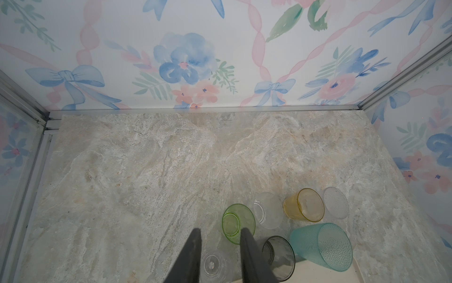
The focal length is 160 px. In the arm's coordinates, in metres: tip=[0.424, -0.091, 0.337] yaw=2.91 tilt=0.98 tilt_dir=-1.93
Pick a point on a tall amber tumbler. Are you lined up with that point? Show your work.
Tall amber tumbler: pixel (303, 206)
Spot straight below the gripper: (196, 235)
Gap right in the image ~ 0.246 m
Gap up in the image ~ 0.057 m
Image right, in the arm's axes = (cos(yaw), sin(yaw)) = (cos(2.91), sin(2.91)) = (-0.973, 0.230)
Image up, in the arm's axes = (-sin(yaw), cos(yaw)) = (-0.230, -0.973)
Move = gap right * image right + gap up * image up = 0.246 * (-0.973, 0.230) + 0.057 * (-0.230, -0.973) = (-0.252, 0.001) m
Goal = tip + move = (0.424, -0.091) + (-0.252, 0.001) = (0.172, -0.090) m
Distance to move = sqrt((-0.252)**2 + 0.001**2) = 0.252 m
Lined up (within 0.02 m)? 0.252 >= 0.02, so no
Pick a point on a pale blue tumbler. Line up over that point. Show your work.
Pale blue tumbler: pixel (320, 243)
Spot straight below the gripper: (196, 235)
Gap right in the image ~ 0.243 m
Gap up in the image ~ -0.012 m
Image right, in the arm's axes = (cos(yaw), sin(yaw)) = (cos(2.91), sin(2.91)) = (-0.973, 0.230)
Image up, in the arm's axes = (-sin(yaw), cos(yaw)) = (-0.230, -0.973)
Move = gap right * image right + gap up * image up = 0.243 * (-0.973, 0.230) + (-0.012) * (-0.230, -0.973) = (-0.234, 0.068) m
Goal = tip + move = (0.424, -0.091) + (-0.234, 0.068) = (0.190, -0.023) m
Distance to move = sqrt((-0.234)**2 + 0.068**2) = 0.244 m
Lined up to begin with (within 0.02 m)? 0.244 >= 0.02, so no
